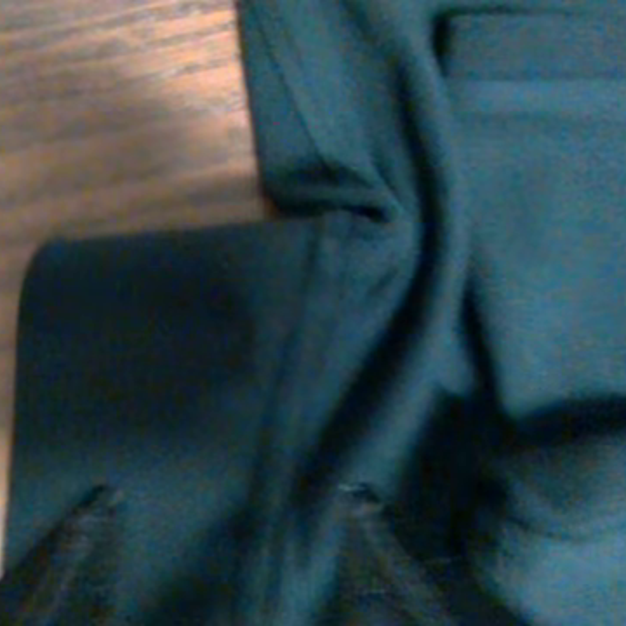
[request] lateral/vertical alignment correction for the black fabric at (480, 341)
(A) left: 2.6 in, up: 0.1 in
(B) right: 2.6 in, up: 0.1 in
[reply] B
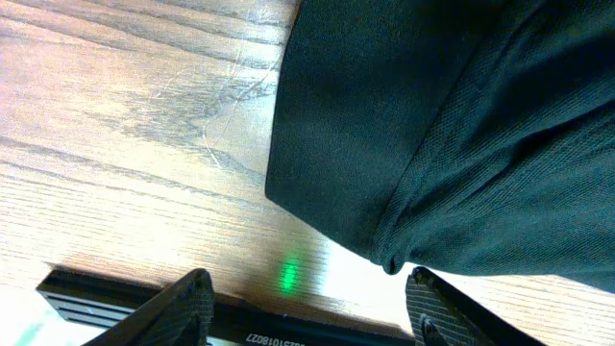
[request] lateral/vertical alignment correction for the black cloth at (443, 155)
(A) left: 2.0 in, up: 1.1 in
(B) left: 2.0 in, down: 1.1 in
(C) right: 2.0 in, down: 1.1 in
(D) right: 2.0 in, up: 1.1 in
[reply] D
